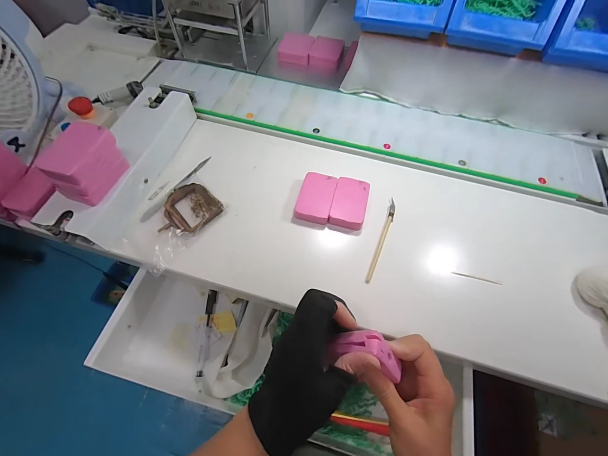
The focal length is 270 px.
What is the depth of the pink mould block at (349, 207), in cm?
37.6
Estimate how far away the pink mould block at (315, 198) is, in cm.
37.9
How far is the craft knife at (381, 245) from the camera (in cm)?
36.0
